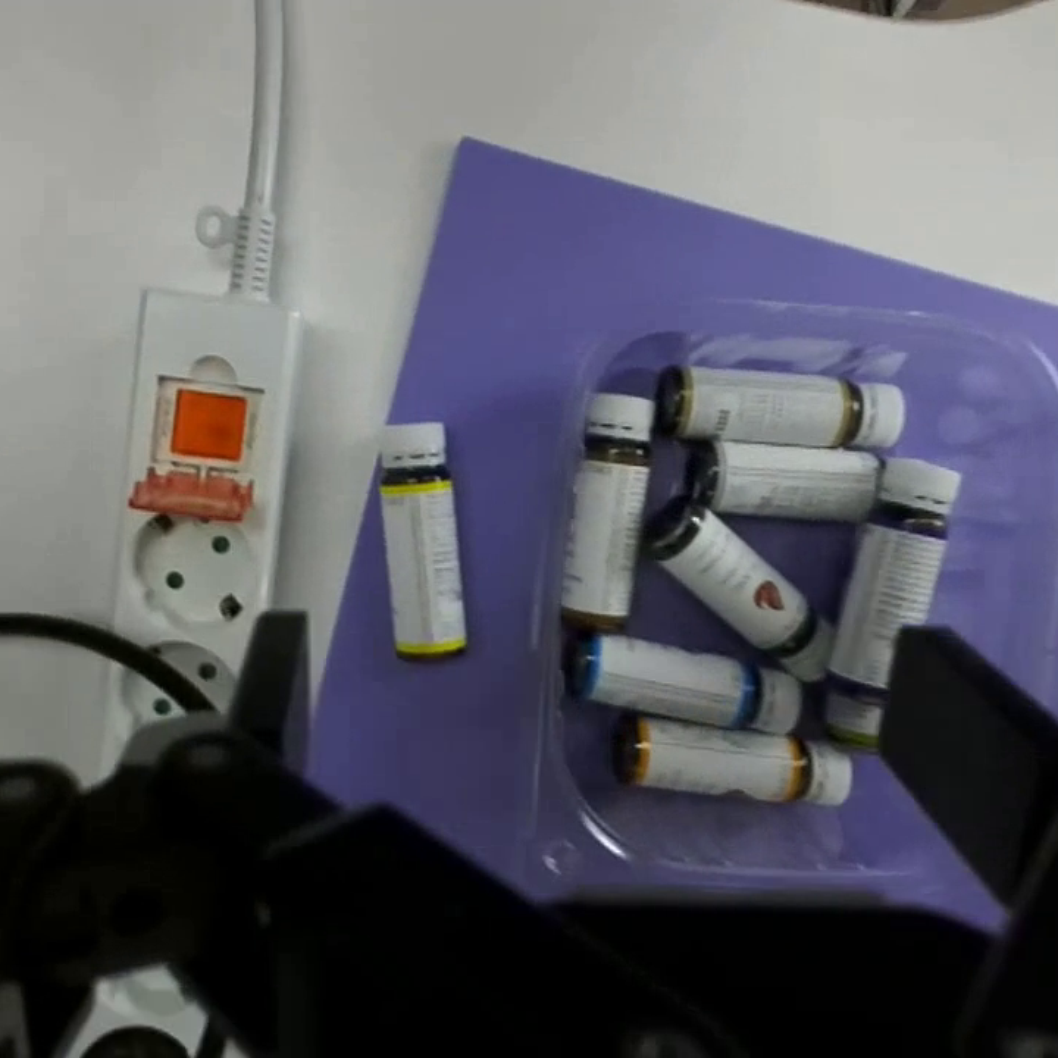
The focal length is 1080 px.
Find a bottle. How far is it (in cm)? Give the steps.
Location: (614, 468)
Edges: (590, 628), (623, 395)
Apparent span = √((623 − 590)² + (628 − 395)²) = 235 px
Physical span ≈ 7.7 cm
Distance from the camera = focal length × physical span / apparent span = 1080 × 7.7 / 235 = 35.4 cm
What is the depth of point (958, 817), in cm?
14.0
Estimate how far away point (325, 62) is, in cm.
35.7
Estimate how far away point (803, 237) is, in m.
0.37
